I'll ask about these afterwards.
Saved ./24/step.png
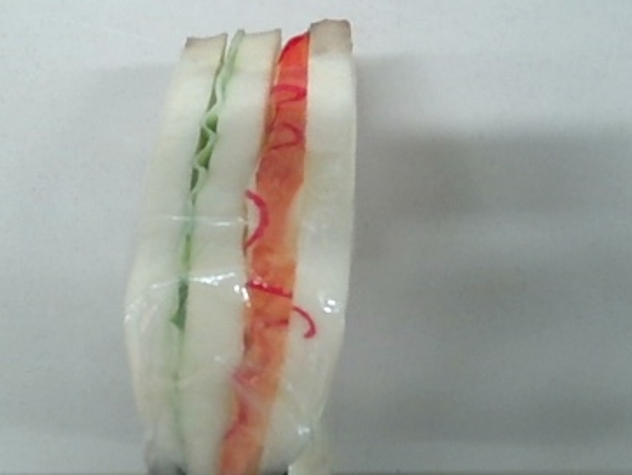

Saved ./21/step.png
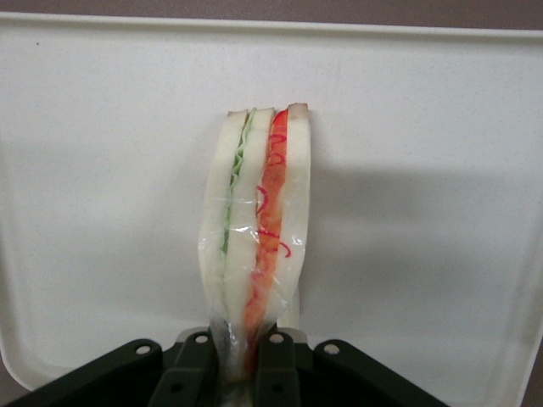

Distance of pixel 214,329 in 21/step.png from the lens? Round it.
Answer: Around 12 cm.
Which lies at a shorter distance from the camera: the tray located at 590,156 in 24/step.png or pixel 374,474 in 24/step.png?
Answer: The tray located at 590,156 in 24/step.png, by the look of it.
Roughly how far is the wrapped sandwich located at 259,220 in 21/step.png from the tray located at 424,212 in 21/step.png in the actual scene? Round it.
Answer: 12 cm
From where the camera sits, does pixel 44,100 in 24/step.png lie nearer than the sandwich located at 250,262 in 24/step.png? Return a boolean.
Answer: False
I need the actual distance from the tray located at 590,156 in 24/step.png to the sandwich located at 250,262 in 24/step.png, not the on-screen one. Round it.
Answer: About 16 cm, straight-line.
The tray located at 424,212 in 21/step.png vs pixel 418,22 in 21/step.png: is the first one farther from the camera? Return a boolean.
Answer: True
